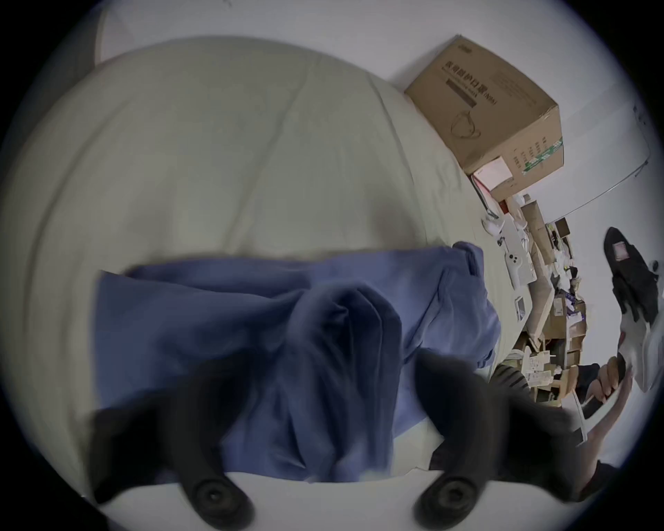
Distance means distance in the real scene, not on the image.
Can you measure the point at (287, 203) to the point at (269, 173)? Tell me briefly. Roughly 3.9 cm.
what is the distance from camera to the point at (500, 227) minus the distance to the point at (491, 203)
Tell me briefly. Something like -13.3 cm.
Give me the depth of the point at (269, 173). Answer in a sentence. The camera is 16.9 cm from the point at (269, 173).
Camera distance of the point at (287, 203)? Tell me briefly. Somewhere near 16.7 cm.
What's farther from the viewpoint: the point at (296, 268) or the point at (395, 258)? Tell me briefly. The point at (395, 258), by depth.
